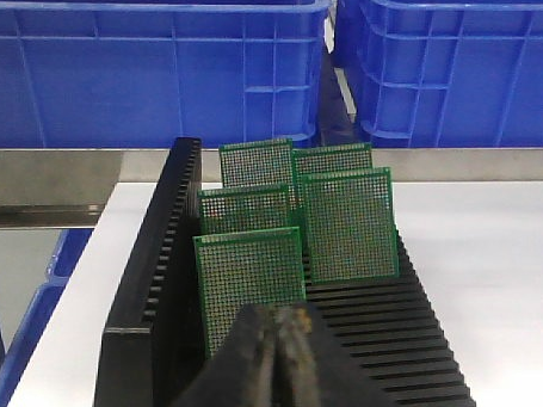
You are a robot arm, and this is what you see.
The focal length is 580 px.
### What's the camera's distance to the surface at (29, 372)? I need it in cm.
36.2 centimeters

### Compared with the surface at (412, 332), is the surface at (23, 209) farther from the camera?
yes

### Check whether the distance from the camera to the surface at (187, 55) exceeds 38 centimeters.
yes

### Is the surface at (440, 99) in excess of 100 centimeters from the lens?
no

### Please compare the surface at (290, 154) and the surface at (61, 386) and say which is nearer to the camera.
the surface at (61, 386)

